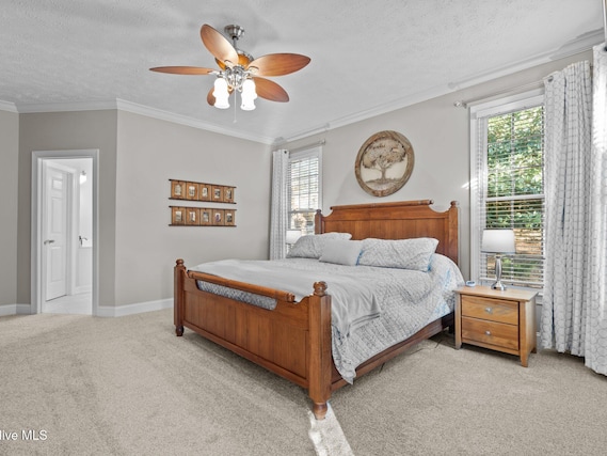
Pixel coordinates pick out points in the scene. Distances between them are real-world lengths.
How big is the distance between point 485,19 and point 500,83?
3.25ft

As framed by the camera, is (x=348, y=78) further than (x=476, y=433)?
Yes

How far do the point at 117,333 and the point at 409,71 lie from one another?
13.0 feet

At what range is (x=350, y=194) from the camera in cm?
453

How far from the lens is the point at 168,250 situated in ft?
14.4

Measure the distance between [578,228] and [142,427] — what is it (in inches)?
131

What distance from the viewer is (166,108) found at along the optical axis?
417cm

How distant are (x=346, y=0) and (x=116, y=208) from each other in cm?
338

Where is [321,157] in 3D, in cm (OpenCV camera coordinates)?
(26, -106, 490)

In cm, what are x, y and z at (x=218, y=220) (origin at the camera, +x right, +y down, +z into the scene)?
(-132, -11, 492)

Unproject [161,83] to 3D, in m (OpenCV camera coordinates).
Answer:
(-1.54, -1.56, 3.45)

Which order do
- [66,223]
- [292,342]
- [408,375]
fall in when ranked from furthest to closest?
[66,223] > [408,375] > [292,342]

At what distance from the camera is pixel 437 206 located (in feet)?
12.1

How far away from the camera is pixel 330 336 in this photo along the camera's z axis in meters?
1.88

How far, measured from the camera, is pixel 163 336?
10.3ft

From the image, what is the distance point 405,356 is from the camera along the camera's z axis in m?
2.76

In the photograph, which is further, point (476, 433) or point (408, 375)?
point (408, 375)

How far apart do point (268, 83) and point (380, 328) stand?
2.13 metres

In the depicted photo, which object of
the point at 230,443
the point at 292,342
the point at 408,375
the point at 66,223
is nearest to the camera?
the point at 230,443

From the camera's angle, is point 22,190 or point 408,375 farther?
point 22,190

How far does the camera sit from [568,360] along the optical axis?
2.69 metres

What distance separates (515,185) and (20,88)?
17.5 ft

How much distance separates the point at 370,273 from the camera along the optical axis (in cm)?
282
